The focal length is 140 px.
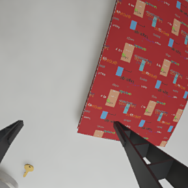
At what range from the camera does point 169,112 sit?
0.217 meters

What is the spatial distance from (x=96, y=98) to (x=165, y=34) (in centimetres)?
13.4

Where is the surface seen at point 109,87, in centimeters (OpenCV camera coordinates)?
(2.1, -0.9, 19.1)

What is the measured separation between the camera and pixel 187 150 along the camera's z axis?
0.277 m

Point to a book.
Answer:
[145,63]

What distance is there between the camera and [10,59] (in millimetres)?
176

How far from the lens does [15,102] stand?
0.644 feet

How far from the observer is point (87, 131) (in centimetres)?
20.8

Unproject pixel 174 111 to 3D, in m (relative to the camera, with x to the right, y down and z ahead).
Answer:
(0.135, 0.031, 0.218)

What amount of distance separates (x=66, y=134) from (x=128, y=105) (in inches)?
4.17

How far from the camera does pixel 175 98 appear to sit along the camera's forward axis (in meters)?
0.210

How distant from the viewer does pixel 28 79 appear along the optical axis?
18.8 cm

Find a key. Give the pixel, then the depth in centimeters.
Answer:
(28,169), 23.6 centimeters

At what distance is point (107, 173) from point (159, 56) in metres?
0.233

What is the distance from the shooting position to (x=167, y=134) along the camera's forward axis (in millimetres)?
231
